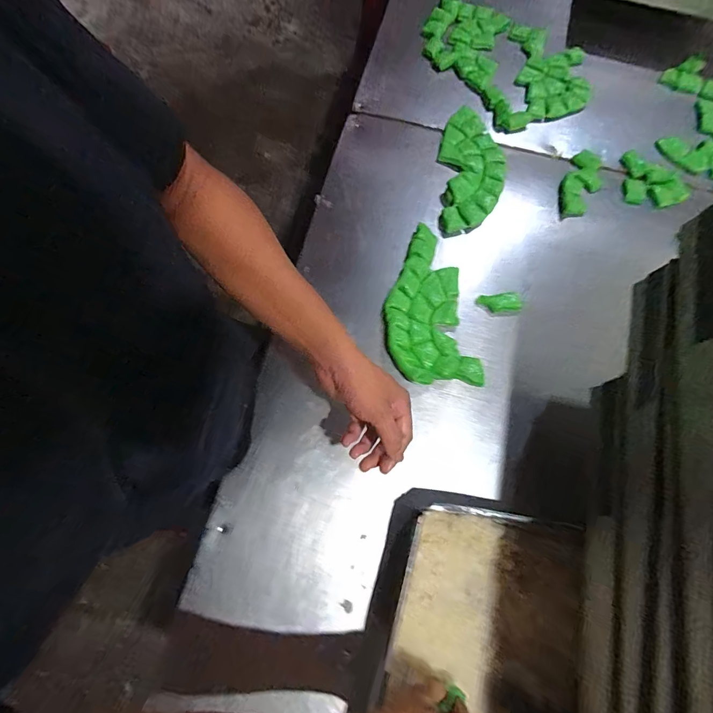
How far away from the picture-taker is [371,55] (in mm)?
791

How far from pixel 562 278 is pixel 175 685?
786 millimetres

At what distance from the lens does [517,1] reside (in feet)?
3.32

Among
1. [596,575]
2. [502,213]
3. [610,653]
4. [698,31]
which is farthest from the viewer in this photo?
[698,31]

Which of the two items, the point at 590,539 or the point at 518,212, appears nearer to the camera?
the point at 590,539

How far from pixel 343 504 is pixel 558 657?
312 millimetres

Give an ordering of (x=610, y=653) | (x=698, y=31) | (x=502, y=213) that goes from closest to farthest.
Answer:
(x=610, y=653), (x=502, y=213), (x=698, y=31)

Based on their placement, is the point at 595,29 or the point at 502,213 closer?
the point at 502,213

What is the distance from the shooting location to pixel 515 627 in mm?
470

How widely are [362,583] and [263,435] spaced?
236mm

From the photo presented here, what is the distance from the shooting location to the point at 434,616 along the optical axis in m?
0.47

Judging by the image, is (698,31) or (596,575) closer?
(596,575)

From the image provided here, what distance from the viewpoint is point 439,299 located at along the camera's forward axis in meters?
0.61

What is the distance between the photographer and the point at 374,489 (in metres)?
0.52

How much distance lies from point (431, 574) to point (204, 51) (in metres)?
2.77

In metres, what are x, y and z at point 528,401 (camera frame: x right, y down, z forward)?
(0.265, 0.070, 0.580)

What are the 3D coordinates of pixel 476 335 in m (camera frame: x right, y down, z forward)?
(0.193, -0.034, 0.604)

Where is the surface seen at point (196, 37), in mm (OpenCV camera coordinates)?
(-888, -1774, 2088)

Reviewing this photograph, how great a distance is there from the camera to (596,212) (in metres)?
0.70

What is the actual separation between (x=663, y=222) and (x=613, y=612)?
2.139ft

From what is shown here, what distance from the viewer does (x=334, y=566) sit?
1.617 feet

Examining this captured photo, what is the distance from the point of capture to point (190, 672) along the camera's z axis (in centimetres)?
45.2

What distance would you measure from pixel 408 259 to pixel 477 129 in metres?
0.34
